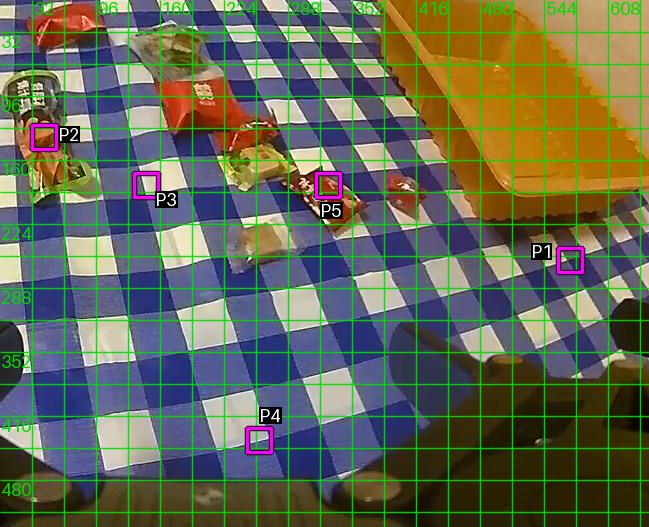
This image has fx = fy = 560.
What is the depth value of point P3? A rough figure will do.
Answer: Estimated at 346 millimetres.
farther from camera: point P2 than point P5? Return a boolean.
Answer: false
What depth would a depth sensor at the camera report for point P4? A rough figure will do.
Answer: Roughly 272 millimetres from the viewpoint.
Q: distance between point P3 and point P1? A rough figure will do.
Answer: Somewhere around 328 millimetres.
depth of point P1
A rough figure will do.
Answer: Around 424 millimetres.
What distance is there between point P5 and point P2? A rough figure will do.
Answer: Estimated: 186 millimetres.
